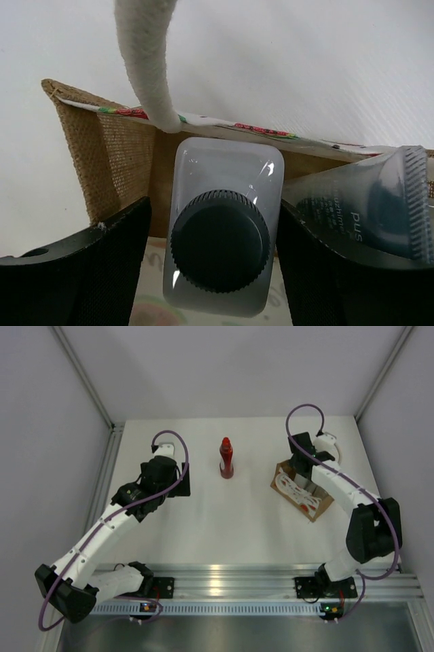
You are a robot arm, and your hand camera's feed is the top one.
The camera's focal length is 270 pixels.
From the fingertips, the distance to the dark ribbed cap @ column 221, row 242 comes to 0.06 meters.
